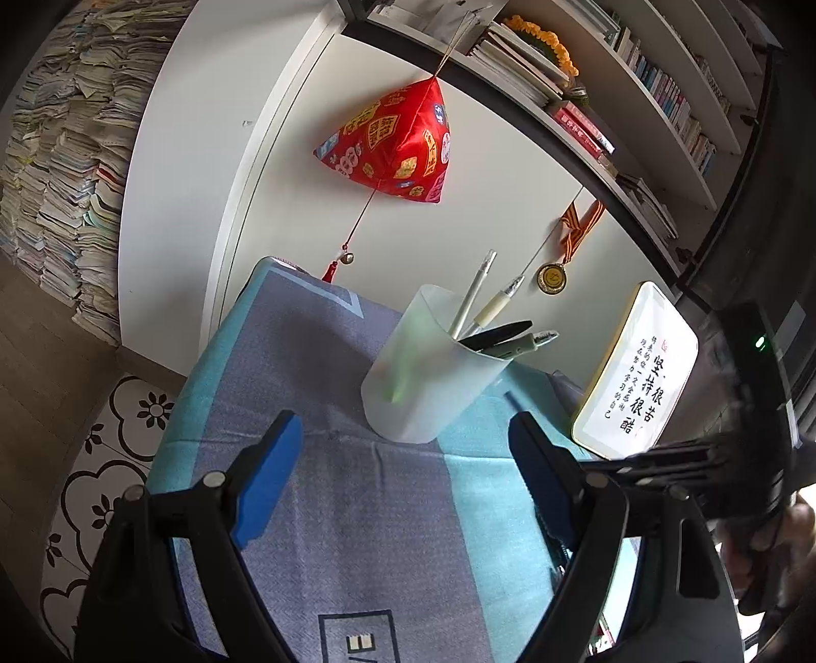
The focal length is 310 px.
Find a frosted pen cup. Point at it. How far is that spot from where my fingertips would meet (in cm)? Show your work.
Where the fingertips would meet: at (409, 414), depth ≈ 13.1 cm
Frosted pen cup: at (423, 376), depth ≈ 18.4 cm
Ahead = object depth - fingertip depth = 18.4 - 13.1 = 5.3 cm
Right of the fingertips ≈ 0.8 cm
Down from the fingertips ≈ -0.9 cm
Distance = √(ahead² + right² + down²) = √(5.3² + 0.8² + (-0.9)²) = 5.4 cm
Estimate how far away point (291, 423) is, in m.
0.103
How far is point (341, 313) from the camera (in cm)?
30.2
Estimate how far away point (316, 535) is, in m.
0.132
